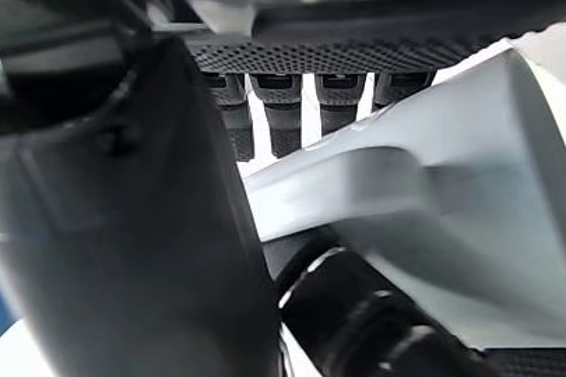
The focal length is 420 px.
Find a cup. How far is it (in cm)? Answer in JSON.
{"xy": [463, 219], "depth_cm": 8.2}
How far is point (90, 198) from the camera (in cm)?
4.7
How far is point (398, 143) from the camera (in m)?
0.088
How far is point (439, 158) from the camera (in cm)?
8.3
